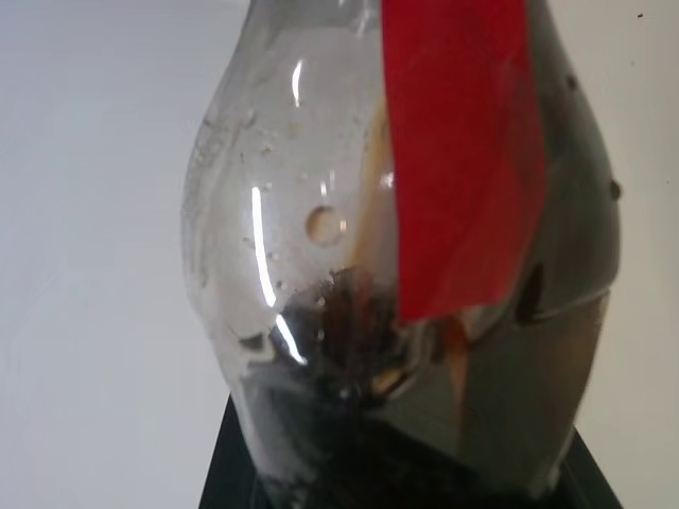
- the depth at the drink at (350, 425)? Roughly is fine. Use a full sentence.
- The depth of the drink at (350, 425) is 7 centimetres.
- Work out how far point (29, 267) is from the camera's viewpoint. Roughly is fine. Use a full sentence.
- Looking through the camera, point (29, 267) is about 31 centimetres away.
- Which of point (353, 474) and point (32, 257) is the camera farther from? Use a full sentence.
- Of the pair point (353, 474) and point (32, 257), the one farther out is point (32, 257).
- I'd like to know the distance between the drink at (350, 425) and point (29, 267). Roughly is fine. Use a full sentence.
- A string stretched from the drink at (350, 425) to point (29, 267) would measure 34 centimetres.
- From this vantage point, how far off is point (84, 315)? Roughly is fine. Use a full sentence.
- Looking through the camera, point (84, 315) is about 31 centimetres away.
